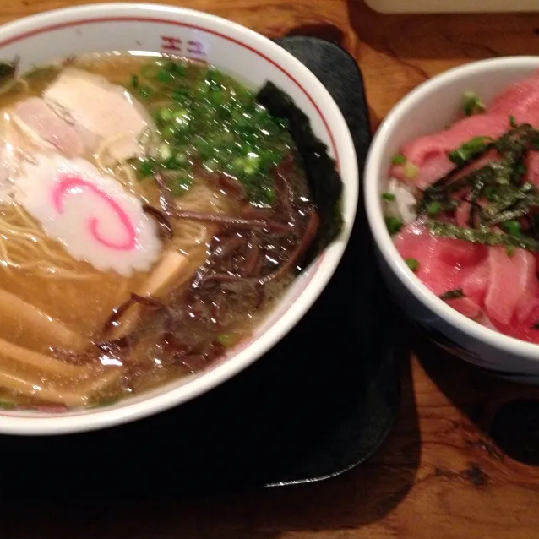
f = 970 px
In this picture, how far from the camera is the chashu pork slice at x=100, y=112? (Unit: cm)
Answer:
45.0 centimetres
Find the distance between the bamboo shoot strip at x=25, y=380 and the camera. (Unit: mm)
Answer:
389 millimetres
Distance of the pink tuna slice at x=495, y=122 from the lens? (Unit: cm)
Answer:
41.2 centimetres
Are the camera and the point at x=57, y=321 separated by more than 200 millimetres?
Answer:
yes
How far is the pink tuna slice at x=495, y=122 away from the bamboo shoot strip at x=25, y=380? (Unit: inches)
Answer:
8.8 inches
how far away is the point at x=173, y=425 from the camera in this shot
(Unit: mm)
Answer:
391 millimetres
